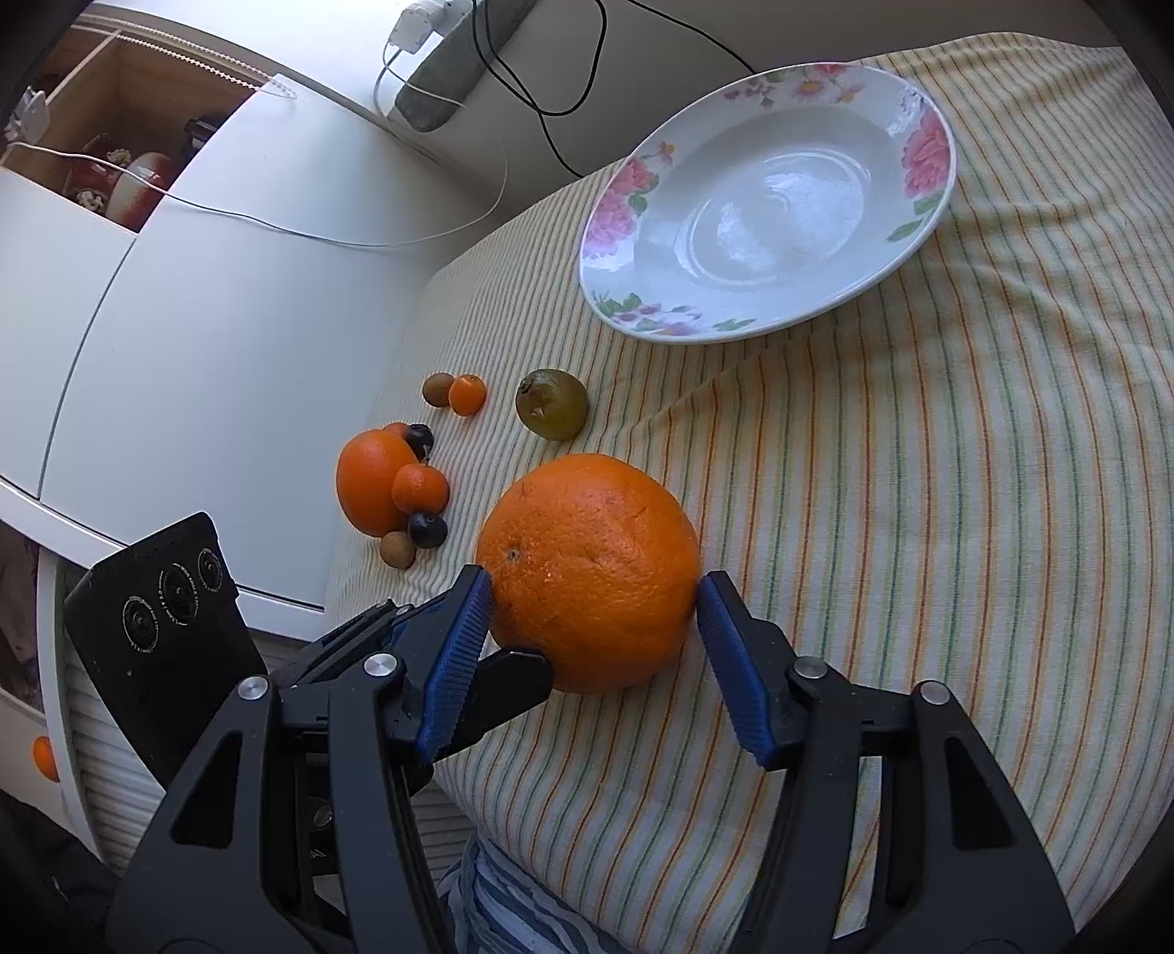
Query: In pixel coordinates where y counts downward from the top row, which of the orange at (588, 555) or the brown round fruit at (438, 382) has the larger y value?
Result: the orange
Query: Advising a photographer using on-camera flash on two matching objects: which risks being overexposed, the brown round fruit at (438, 382) or the orange at (588, 555)?
Result: the orange
Query: If the white floral-rimmed plate at (797, 183) were pushed to the left in the image, would it end up nearer the photo's centre?
Result: yes
Query: If y grows downward from the top of the photo, does the orange at (588, 555) have a bigger y than the brown round fruit at (438, 382)?
Result: yes
